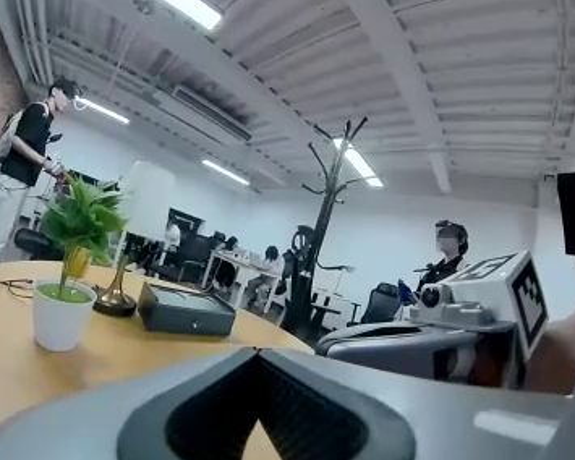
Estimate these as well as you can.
| pixel of the plant | (73, 229) |
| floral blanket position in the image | Not in view |
